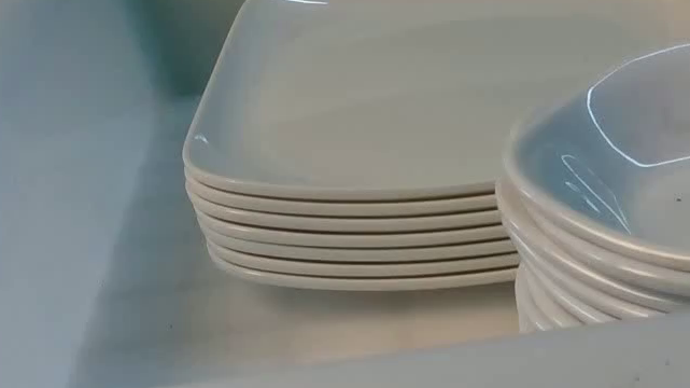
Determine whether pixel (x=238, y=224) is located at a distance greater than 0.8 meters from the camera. no
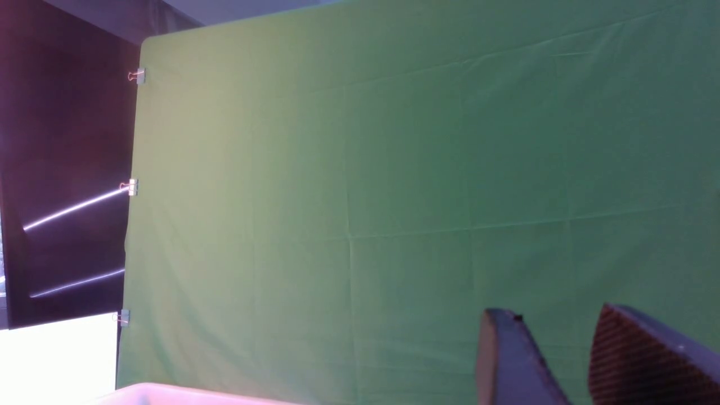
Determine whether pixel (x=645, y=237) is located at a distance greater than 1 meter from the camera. no
